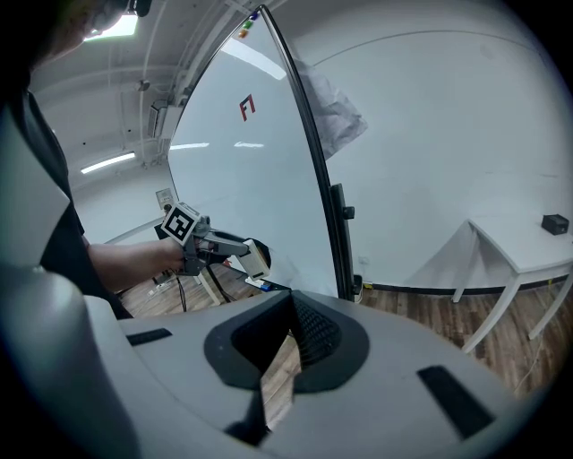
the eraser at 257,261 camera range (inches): 13
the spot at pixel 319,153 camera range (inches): 9
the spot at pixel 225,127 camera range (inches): 13
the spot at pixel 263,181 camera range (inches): 13
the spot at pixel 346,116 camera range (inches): 8
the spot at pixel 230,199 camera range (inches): 18
